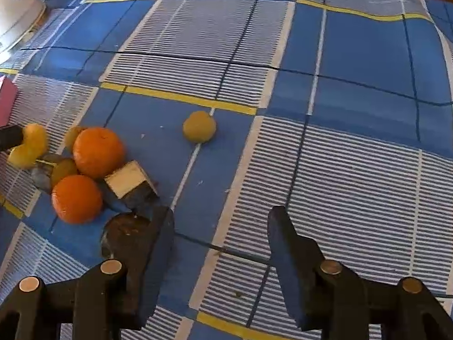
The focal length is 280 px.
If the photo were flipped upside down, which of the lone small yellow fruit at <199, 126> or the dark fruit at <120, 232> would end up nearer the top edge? the dark fruit
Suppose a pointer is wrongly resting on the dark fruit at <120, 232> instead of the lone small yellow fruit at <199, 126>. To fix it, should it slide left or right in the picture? right
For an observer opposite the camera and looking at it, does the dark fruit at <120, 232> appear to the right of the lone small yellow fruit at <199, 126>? yes
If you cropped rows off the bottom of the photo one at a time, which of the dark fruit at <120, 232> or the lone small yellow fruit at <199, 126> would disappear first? the dark fruit
